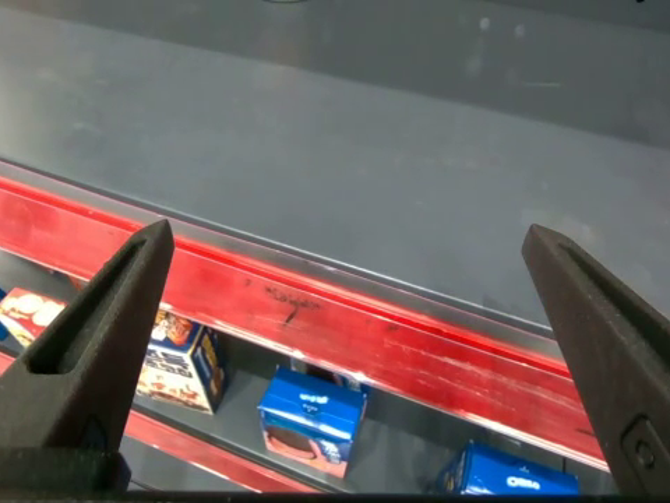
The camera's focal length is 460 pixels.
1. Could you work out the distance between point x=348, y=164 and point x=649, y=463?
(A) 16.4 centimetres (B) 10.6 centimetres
A
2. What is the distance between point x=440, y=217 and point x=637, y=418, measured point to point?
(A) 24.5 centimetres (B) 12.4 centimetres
B
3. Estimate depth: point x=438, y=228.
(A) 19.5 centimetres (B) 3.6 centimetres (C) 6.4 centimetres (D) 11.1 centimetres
A
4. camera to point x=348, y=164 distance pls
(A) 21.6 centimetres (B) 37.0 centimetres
A
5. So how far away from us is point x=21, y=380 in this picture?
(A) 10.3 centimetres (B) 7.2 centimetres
B
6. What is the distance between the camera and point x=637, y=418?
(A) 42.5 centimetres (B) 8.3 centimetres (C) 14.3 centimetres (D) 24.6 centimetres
B
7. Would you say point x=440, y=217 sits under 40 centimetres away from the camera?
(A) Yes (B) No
A
